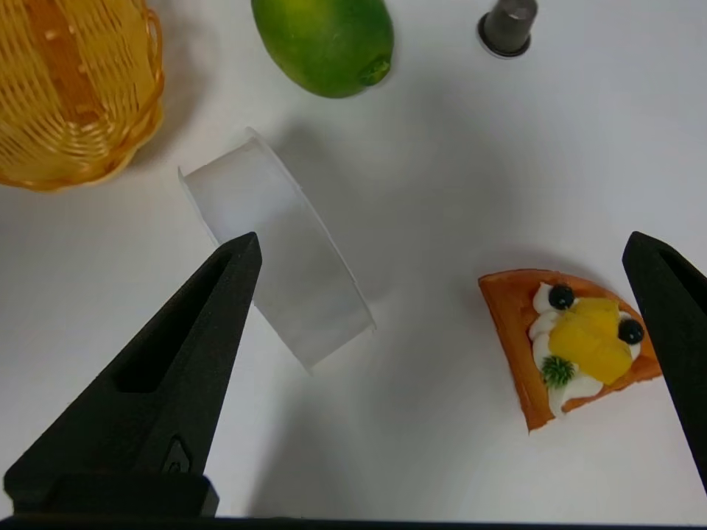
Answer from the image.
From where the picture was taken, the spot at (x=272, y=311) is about 17 centimeters away.
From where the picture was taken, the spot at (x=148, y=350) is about 8 centimeters away.
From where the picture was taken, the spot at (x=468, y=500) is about 26 centimeters away.
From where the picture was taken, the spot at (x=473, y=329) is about 27 centimeters away.
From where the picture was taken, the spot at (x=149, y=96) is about 25 centimeters away.
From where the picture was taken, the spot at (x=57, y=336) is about 26 centimeters away.
